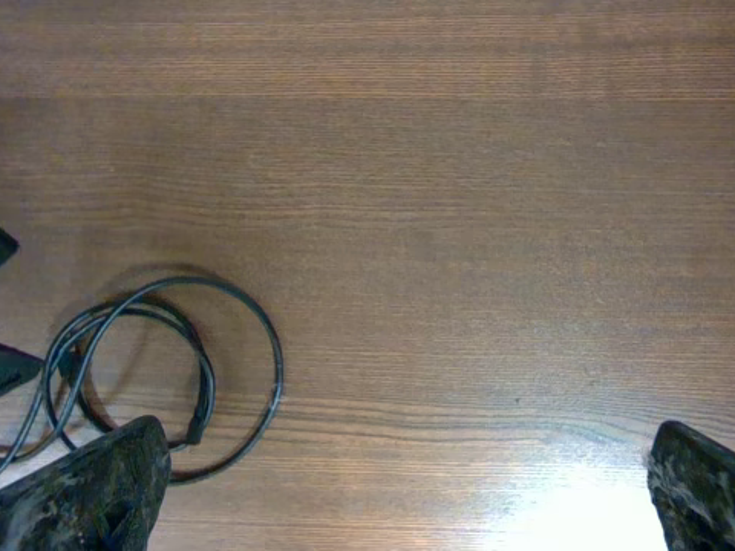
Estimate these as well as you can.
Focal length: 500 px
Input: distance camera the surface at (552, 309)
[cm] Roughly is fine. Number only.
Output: 39
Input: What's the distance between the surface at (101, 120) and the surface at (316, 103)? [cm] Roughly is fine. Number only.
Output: 17
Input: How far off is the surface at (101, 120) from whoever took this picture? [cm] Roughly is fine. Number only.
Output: 42
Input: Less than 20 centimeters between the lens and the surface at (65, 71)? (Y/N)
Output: N
